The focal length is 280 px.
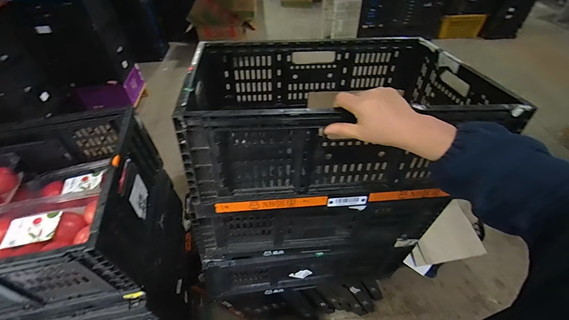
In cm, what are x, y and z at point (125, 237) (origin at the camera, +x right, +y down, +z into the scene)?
(-31.8, 15.3, 56.1)

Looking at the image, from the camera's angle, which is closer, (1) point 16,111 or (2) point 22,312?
(2) point 22,312

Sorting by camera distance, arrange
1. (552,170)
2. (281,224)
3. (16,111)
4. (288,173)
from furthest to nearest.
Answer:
(16,111) > (281,224) > (288,173) > (552,170)

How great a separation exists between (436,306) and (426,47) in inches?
54.22

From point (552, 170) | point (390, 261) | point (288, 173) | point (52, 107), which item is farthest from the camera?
point (52, 107)

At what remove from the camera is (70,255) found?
448mm

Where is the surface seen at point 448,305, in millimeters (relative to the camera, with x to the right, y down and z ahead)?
(870, 771, 1485)

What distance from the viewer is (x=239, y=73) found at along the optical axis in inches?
29.97

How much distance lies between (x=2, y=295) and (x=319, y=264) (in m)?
0.692

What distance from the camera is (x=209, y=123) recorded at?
1.367 feet

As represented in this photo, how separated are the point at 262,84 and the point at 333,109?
39.8 cm

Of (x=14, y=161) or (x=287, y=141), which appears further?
(x=14, y=161)

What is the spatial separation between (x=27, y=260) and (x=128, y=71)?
97.99 inches

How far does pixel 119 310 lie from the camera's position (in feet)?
1.959

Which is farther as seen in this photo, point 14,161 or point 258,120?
point 14,161

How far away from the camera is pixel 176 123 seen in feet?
1.356

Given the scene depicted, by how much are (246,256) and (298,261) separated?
0.514 ft

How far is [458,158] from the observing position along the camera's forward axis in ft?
1.184

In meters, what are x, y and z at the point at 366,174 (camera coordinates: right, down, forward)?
(0.158, 0.027, 0.544)

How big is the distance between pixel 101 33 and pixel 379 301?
2636mm

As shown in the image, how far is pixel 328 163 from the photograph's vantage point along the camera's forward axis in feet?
1.695

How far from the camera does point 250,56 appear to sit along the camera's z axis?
735 millimetres

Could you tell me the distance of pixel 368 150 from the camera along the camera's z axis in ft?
1.647
